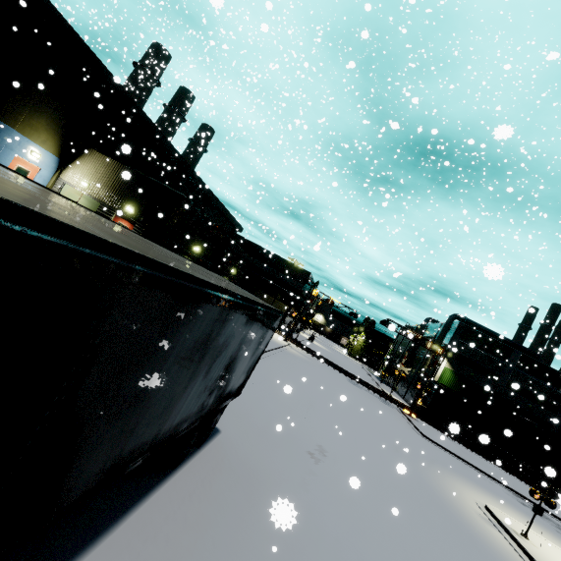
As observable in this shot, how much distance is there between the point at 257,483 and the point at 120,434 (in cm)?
576

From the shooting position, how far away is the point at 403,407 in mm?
41813

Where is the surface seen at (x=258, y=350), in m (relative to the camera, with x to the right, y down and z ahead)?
(-0.62, 1.95, 8.84)

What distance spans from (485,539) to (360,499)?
7.38m

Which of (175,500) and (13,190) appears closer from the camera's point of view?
(13,190)

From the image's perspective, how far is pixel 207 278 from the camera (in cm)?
477

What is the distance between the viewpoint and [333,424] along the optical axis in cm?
1703

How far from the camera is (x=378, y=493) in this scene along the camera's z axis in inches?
460

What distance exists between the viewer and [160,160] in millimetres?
24983

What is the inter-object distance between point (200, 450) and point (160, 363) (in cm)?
563

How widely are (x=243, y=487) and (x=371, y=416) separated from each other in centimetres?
2072

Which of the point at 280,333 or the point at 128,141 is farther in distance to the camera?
the point at 280,333

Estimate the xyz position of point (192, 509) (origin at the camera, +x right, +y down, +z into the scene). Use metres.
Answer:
(-1.69, 4.36, 6.04)

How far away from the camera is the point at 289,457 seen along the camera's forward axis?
1044cm

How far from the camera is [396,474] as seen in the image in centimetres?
1501

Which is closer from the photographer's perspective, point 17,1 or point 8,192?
point 8,192

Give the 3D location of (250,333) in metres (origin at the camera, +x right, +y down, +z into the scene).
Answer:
(-0.67, 1.16, 6.86)

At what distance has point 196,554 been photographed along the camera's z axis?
5.20 m

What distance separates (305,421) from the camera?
1483 cm

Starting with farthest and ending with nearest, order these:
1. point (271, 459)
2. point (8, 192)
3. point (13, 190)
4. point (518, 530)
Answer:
1. point (518, 530)
2. point (271, 459)
3. point (13, 190)
4. point (8, 192)

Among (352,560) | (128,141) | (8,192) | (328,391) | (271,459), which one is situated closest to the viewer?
(8,192)

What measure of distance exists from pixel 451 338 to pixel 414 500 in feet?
133

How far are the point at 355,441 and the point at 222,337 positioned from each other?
46.2 feet
